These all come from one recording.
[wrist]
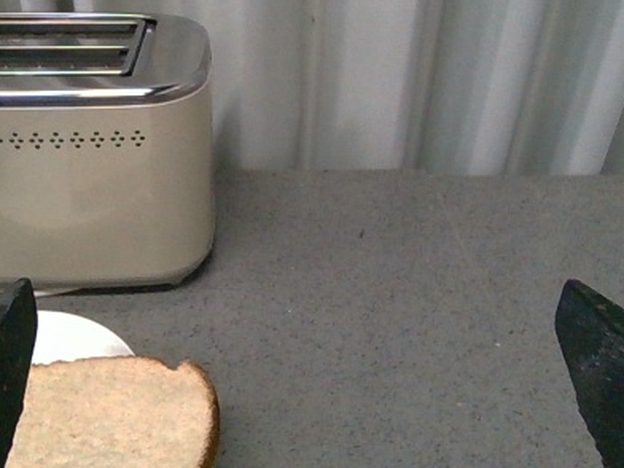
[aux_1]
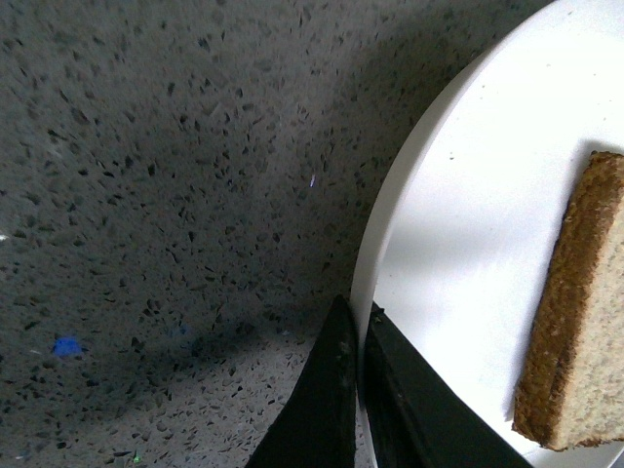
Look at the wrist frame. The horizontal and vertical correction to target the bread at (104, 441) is 0.07 meters left and 0.22 meters down.
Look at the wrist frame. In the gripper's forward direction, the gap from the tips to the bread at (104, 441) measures 0.13 meters.
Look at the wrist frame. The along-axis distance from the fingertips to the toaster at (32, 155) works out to 0.29 meters.
